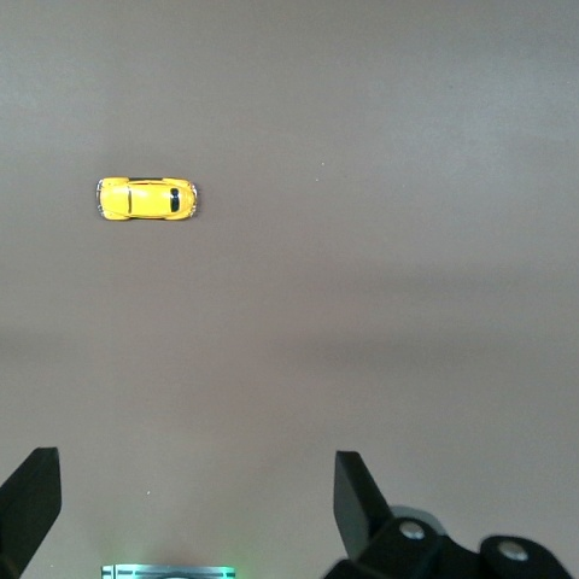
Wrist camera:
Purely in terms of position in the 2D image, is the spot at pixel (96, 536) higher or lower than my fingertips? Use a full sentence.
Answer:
The spot at pixel (96, 536) is lower in the 2D image.
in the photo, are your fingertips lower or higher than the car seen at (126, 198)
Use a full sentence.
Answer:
In the photo, the fingertips appear lower than the car seen at (126, 198).
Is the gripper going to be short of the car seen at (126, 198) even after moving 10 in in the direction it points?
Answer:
Yes
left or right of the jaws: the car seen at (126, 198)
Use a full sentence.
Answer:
To line up with the car seen at (126, 198), the gripper must shift left.
